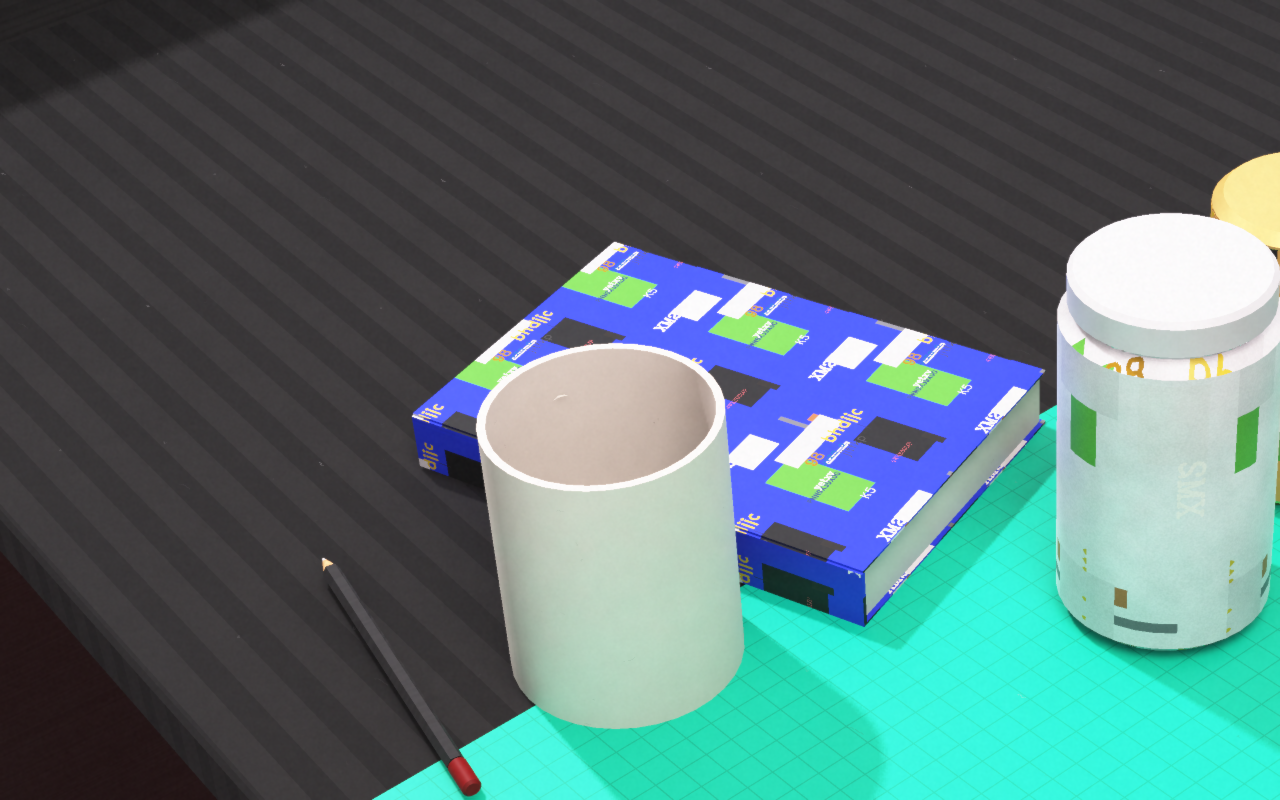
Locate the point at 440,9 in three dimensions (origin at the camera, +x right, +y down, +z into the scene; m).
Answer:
(-0.105, -0.206, 1.431)

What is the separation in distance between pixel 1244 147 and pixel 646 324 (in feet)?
1.031

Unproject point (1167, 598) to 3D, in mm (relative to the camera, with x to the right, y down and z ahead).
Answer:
(185, 70, 952)

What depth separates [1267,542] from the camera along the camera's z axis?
3.156 feet

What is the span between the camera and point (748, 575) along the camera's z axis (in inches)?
40.18

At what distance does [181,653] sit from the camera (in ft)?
3.352

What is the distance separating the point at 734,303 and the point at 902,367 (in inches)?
3.36

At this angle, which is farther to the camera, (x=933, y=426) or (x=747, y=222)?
(x=747, y=222)

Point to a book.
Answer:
(804,419)

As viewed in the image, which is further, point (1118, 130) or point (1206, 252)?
point (1118, 130)

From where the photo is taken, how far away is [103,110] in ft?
4.503

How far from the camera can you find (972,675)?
3.189 feet

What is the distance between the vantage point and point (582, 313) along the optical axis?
3.727 ft

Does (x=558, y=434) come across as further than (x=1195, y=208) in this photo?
No

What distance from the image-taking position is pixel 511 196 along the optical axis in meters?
1.271

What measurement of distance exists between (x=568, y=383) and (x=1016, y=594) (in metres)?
0.185

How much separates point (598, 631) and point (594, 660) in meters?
0.014

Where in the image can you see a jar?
[1167, 430]

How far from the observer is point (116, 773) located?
1.714 meters
